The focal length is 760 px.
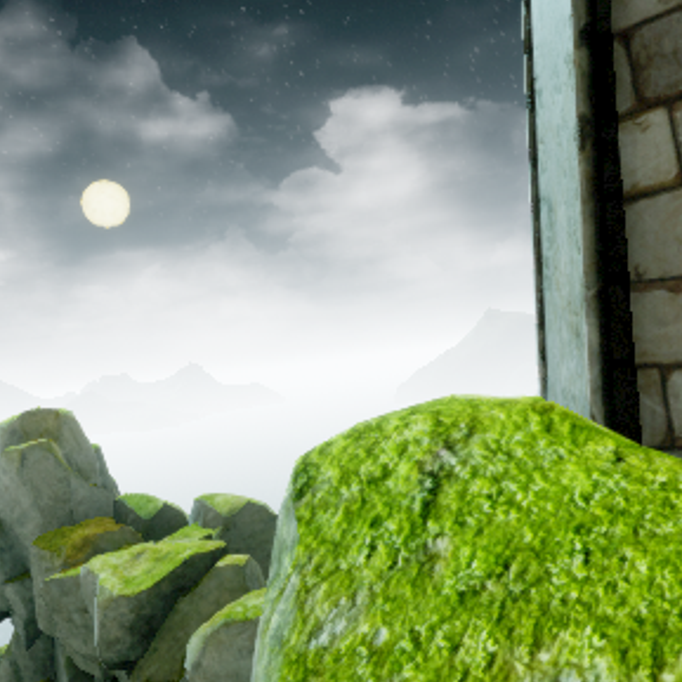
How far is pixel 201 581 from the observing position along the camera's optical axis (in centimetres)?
1733

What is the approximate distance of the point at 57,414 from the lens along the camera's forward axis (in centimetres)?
2421

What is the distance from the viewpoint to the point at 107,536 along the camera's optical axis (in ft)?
68.7

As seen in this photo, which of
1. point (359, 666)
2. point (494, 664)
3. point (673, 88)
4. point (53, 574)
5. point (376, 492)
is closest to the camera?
point (494, 664)

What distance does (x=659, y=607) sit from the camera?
3.29ft

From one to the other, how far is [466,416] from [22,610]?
23771 mm

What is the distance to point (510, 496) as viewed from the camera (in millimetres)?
1373

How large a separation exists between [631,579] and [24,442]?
24.6 m

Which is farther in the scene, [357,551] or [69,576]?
[69,576]

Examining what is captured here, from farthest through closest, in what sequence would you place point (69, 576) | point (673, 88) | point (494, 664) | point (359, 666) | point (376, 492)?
point (69, 576), point (673, 88), point (376, 492), point (359, 666), point (494, 664)

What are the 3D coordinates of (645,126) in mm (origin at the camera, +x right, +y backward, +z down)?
(1288, -3183, -906)

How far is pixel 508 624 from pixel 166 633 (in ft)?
57.2

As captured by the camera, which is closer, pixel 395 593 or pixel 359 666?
pixel 359 666

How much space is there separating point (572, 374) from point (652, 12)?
5.20 feet

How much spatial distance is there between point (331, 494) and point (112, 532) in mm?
21262

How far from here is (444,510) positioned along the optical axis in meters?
1.40

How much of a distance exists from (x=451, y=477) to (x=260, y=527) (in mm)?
20082

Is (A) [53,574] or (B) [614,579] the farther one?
(A) [53,574]

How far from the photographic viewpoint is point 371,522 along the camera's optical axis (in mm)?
1460

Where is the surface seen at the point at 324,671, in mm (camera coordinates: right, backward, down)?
(-26, -1184, 519)

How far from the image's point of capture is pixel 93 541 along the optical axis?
67.2 feet

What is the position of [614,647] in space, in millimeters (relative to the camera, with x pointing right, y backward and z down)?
(355, -976, 399)

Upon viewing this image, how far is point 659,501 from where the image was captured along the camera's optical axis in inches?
47.7
